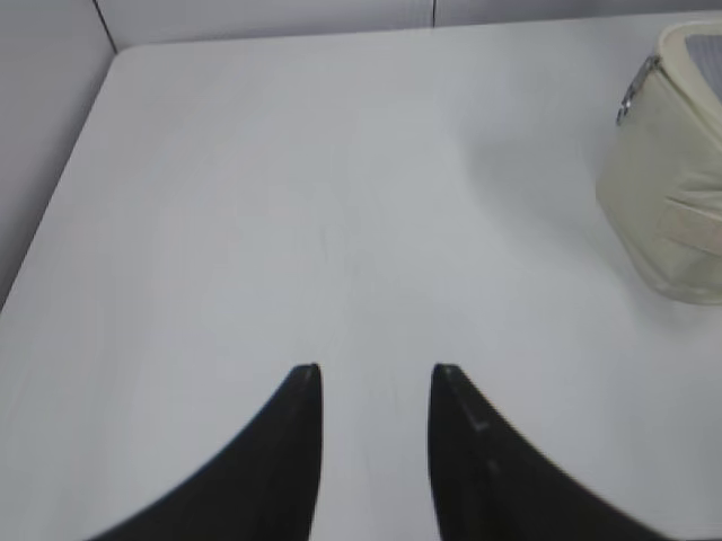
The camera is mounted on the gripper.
The side of the gripper that the boxy cream fabric bag seen at (660, 183) is on is the right.
Relative to the gripper, the silver zipper slider seen at (652, 61) is on the right.
Depth-wise, along the approach, the boxy cream fabric bag seen at (660, 183) lies in front of the fingers by 257mm.
The silver zipper slider seen at (652, 61) appears at a camera distance of 362mm.
